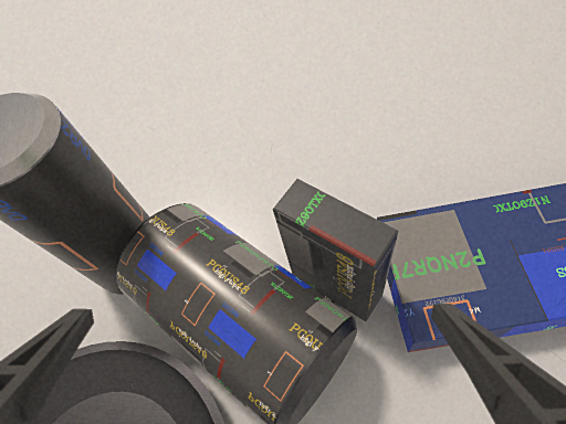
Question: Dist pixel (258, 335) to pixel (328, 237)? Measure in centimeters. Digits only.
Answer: 5

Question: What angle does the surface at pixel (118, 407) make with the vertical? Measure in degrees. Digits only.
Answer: 90

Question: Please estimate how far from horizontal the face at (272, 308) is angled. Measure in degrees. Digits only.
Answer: 14

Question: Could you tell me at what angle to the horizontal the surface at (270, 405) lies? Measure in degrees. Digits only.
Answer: 49

